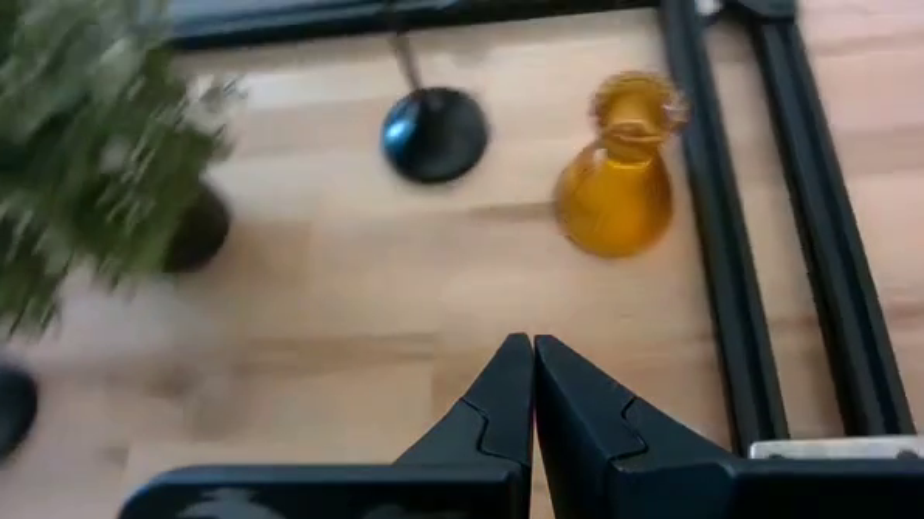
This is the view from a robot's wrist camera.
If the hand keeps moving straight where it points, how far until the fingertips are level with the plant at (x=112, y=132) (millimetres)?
94 mm ahead.
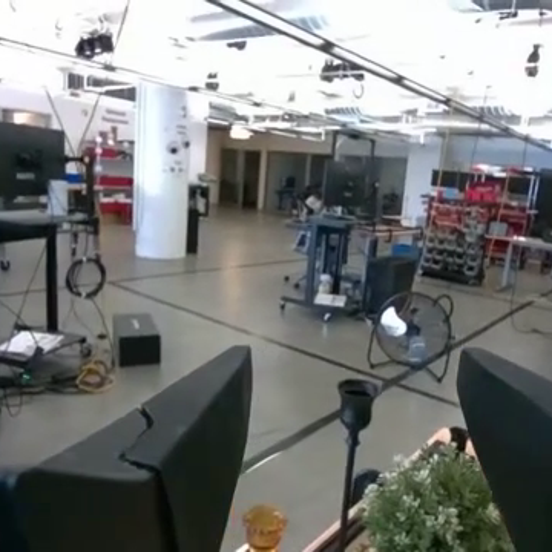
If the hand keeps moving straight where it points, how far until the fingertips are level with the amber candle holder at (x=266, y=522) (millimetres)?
231 mm ahead.
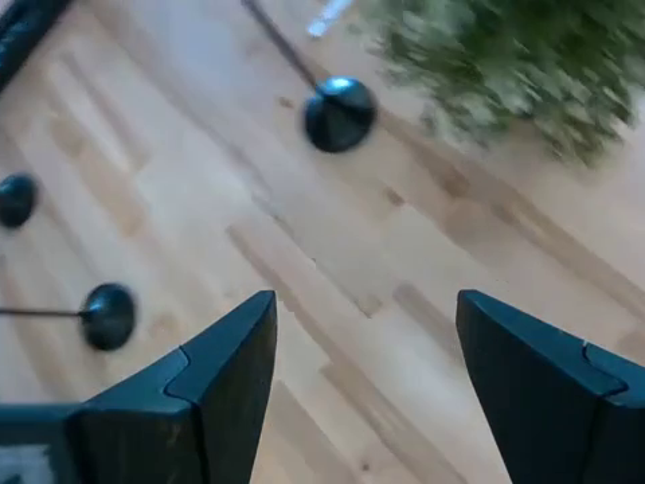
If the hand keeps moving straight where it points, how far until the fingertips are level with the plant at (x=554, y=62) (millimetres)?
106 mm ahead.
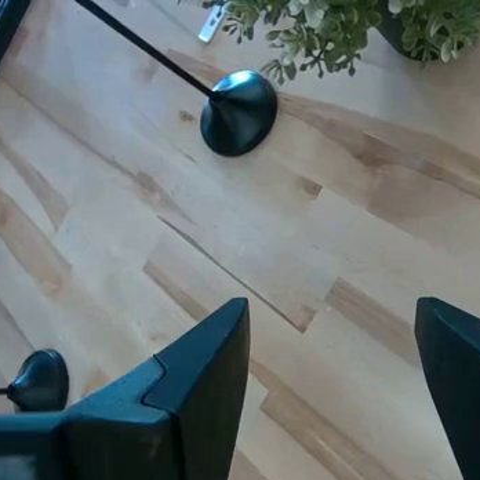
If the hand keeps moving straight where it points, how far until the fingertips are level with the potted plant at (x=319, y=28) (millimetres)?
91 mm ahead.
